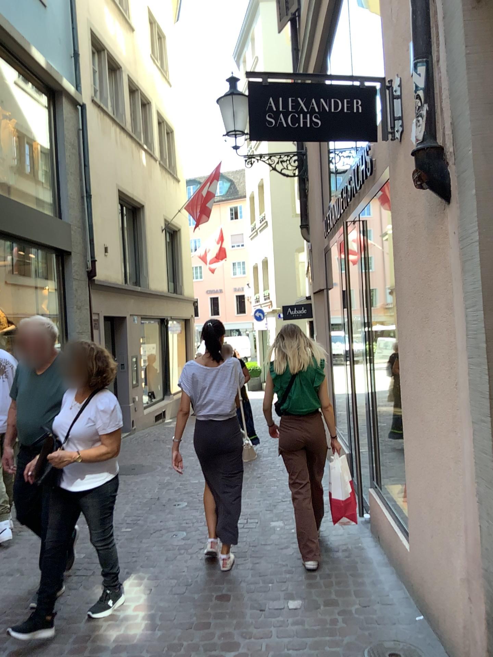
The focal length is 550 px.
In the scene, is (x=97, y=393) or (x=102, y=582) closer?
(x=97, y=393)

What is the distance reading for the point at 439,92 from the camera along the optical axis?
215 cm

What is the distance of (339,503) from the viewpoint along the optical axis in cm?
372

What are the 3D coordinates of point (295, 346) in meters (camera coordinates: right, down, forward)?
(0.33, 0.14, 3.74)

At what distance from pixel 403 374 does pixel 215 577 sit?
1767mm

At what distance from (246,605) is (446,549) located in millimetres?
1283

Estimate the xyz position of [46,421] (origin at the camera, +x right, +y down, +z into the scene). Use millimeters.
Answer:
(-1253, 587, 3398)

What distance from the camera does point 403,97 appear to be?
226cm

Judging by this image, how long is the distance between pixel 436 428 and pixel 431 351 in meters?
0.35

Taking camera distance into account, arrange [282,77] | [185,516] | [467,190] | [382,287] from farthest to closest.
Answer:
[185,516] → [382,287] → [282,77] → [467,190]

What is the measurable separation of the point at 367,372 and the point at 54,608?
2789mm

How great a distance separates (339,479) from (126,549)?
1.74 metres

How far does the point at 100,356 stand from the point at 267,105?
1593 mm

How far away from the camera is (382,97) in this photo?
2.82 metres

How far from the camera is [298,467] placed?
3668mm

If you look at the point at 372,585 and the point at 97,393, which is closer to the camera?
the point at 97,393

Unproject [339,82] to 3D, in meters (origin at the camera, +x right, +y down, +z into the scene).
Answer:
(0.47, -1.25, 2.79)

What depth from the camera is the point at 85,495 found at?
119 inches

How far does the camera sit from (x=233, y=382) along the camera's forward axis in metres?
3.74

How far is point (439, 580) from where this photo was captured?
2.54 metres

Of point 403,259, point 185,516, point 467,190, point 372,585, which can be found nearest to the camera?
point 467,190

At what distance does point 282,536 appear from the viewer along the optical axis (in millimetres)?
4184

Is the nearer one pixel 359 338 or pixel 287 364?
pixel 287 364
